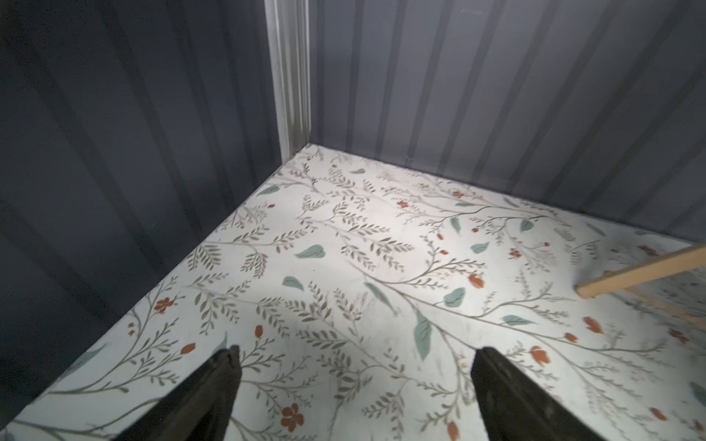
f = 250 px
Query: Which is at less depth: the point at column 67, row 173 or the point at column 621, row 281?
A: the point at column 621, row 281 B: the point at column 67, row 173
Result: B: the point at column 67, row 173
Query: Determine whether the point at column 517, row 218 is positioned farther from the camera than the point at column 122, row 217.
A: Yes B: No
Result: A: Yes
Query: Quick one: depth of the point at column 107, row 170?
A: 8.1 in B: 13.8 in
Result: A: 8.1 in
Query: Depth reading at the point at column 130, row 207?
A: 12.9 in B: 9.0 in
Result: B: 9.0 in
